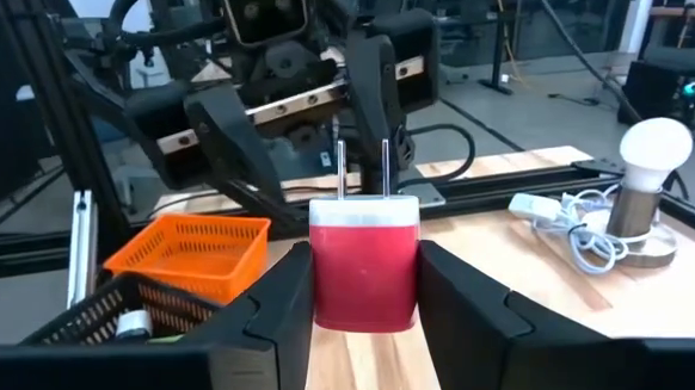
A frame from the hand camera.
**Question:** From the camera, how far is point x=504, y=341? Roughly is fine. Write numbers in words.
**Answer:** Six centimetres

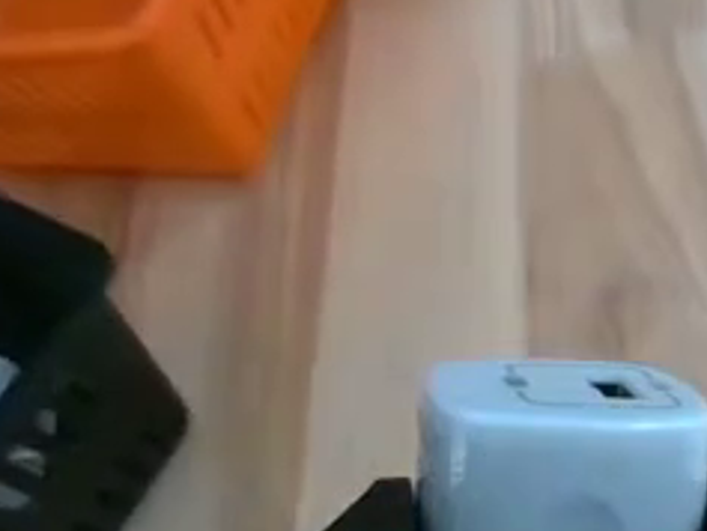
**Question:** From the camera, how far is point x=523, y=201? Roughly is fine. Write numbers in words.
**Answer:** Twenty centimetres

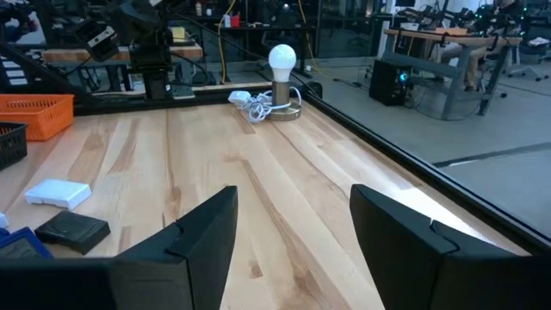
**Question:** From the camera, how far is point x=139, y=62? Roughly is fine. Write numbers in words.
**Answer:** Sixty-one centimetres

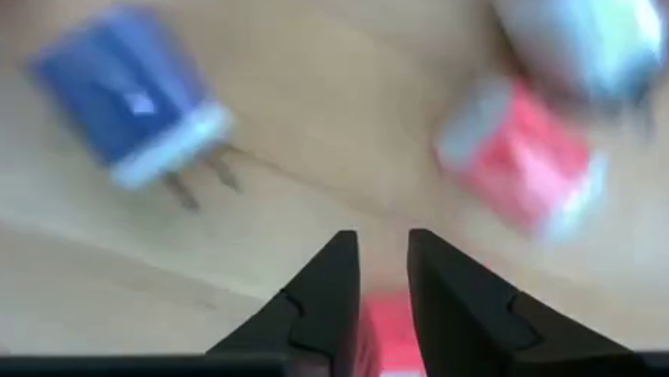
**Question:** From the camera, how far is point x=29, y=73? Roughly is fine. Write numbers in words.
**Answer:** Thirteen centimetres

